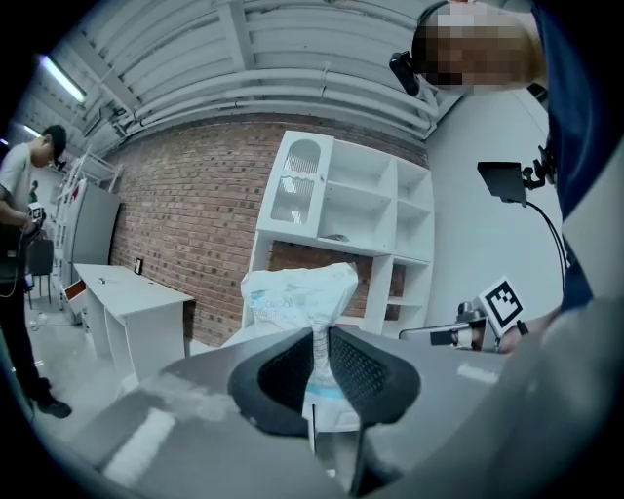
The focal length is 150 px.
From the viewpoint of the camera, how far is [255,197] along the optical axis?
3.311 ft

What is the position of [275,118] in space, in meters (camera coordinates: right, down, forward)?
(-0.395, -1.300, 1.115)

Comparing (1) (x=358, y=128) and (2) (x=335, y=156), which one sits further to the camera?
(1) (x=358, y=128)

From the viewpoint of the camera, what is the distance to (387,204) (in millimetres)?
798

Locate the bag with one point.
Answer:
[298, 296]

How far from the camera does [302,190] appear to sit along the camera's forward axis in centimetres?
71.5

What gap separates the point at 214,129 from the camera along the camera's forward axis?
106.5 centimetres

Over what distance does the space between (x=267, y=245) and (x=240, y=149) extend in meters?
0.95

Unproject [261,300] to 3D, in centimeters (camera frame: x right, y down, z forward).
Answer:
(-4.6, 4.2, 11.8)

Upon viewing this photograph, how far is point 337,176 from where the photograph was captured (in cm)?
98.1

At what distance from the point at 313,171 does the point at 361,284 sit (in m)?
0.78

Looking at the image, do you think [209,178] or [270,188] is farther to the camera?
[209,178]

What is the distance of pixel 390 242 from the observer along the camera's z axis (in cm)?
72.6

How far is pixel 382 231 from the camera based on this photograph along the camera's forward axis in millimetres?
824

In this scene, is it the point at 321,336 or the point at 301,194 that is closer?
the point at 321,336

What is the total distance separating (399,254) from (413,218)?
39.6 centimetres

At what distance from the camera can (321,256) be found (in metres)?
0.99

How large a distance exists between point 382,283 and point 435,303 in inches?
26.36
